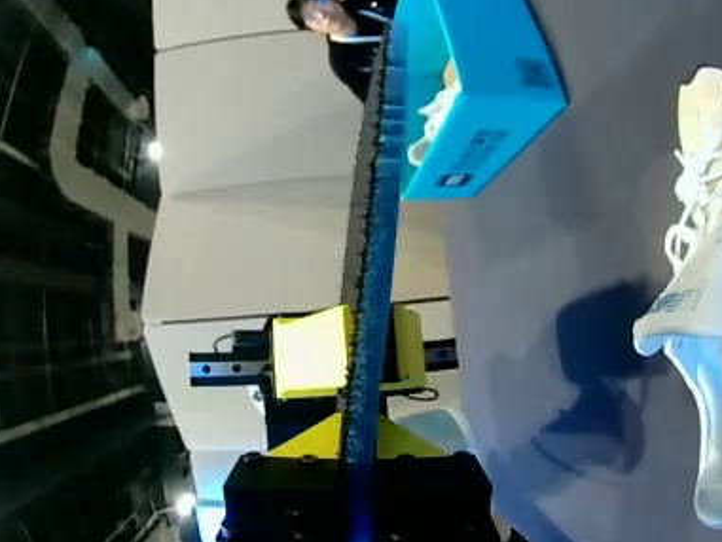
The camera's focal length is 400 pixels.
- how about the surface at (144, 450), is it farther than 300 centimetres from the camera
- yes
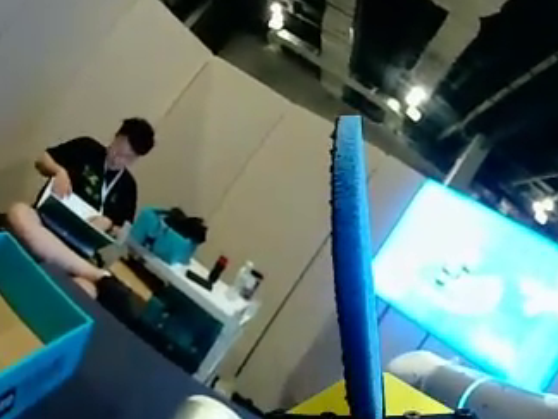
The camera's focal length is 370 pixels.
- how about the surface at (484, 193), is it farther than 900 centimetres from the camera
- no
